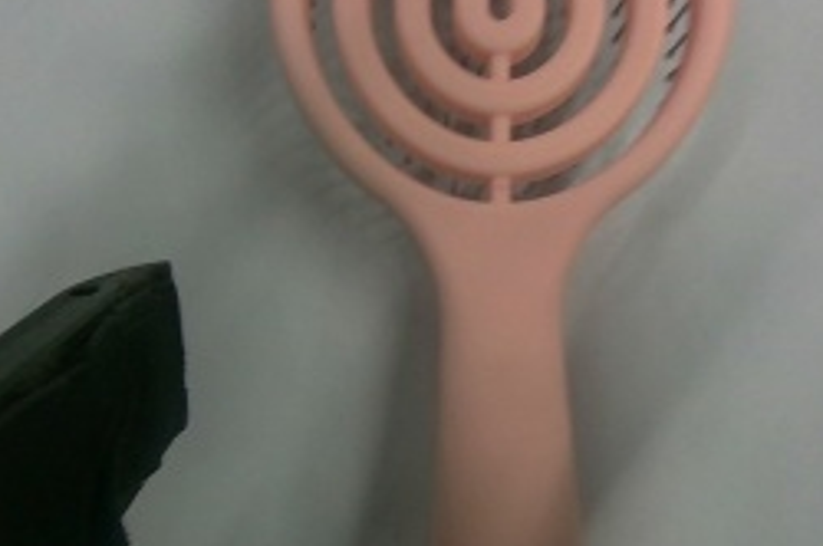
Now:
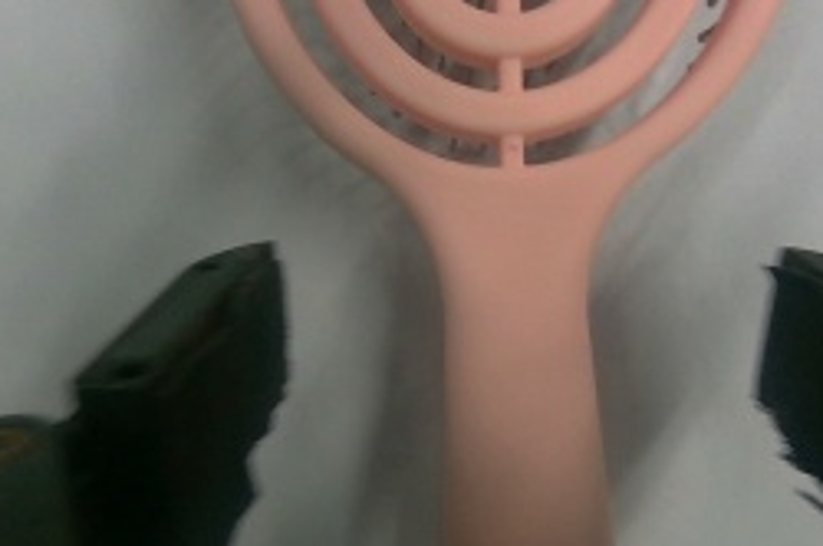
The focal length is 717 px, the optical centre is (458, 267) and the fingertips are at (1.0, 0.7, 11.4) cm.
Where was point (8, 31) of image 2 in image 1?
[87, 87]
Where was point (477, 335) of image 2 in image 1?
[466, 351]
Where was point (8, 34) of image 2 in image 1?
[87, 89]
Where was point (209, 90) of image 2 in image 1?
[251, 137]
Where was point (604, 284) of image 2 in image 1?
[583, 308]
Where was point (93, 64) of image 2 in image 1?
[156, 114]
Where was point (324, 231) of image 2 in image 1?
[344, 258]
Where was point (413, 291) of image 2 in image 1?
[420, 310]
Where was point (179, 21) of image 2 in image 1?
[231, 81]
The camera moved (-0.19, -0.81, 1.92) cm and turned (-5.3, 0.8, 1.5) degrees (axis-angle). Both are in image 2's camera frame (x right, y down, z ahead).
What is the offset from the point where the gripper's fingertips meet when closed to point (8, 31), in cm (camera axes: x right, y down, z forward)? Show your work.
Match in image 1: (87, 87)
Lens distortion: small
Without the rotation = (87, 87) rotated by (5.3, -0.8, -1.5) degrees = (58, 23)
Shift in x = 58 − 8 = 50 px
Pixels from centre = 58 − 458 = -400 px
Depth = (focal length × move right − pixels from centre × move ahead) ÷ shift = (717 × (-0.19) − (-400) × 1.92) ÷ 50 = (-136.23 − (-768)) ÷ 50 = 631.77 ÷ 50 = 12.6 cm
Right of the camera = (x − centre x) × depth ÷ focal length = (8 − 458) × 12.6 ÷ 717 = -7.9 cm
Down from the camera = (y − centre y) × depth ÷ focal length = (31 − 267) × 12.6 ÷ 717 = -4.1 cm
From the fingertips = (right, down, depth) − fingertips = (-7.9, -4.1, 12.6) − (1.0, 0.7, 11.4) = (-8.9, -4.8, 1.2) cm
Is that point where the fingertips would close? no
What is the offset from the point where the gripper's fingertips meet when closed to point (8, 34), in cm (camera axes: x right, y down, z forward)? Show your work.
Match in image 1: (87, 89)
Lens distortion: small
Without the rotation = (87, 89) rotated by (5.3, -0.8, -1.5) degrees = (58, 25)
Shift in x = 58 − 8 = 50 px
Pixels from centre = 58 − 458 = -400 px
Depth = (focal length × move right − pixels from centre × move ahead) ÷ shift = (717 × (-0.19) − (-400) × 1.92) ÷ 50 = (-136.23 − (-768)) ÷ 50 = 631.77 ÷ 50 = 12.6 cm
Right of the camera = (x − centre x) × depth ÷ focal length = (8 − 458) × 12.6 ÷ 717 = -7.9 cm
Down from the camera = (y − centre y) × depth ÷ focal length = (34 − 267) × 12.6 ÷ 717 = -4.1 cm
From the fingertips = (right, down, depth) − fingertips = (-7.9, -4.1, 12.6) − (1.0, 0.7, 11.4) = (-8.9, -4.8, 1.2) cm
Is that point where the fingertips would close? no
